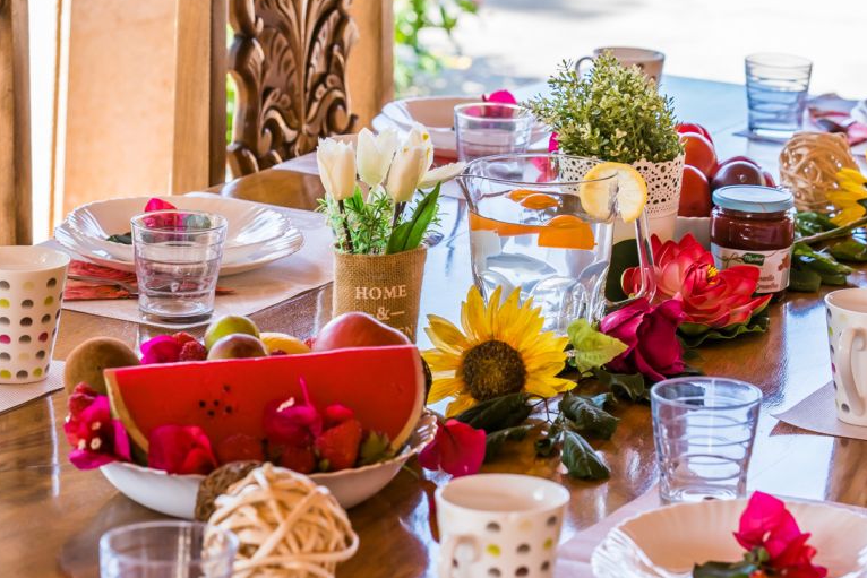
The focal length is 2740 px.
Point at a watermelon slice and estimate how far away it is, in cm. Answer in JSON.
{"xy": [266, 382], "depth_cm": 231.6}
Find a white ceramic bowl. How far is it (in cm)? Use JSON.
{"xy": [336, 482], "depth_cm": 226.9}
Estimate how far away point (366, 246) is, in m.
2.698
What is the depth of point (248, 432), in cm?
232.0
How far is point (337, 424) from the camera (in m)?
2.289
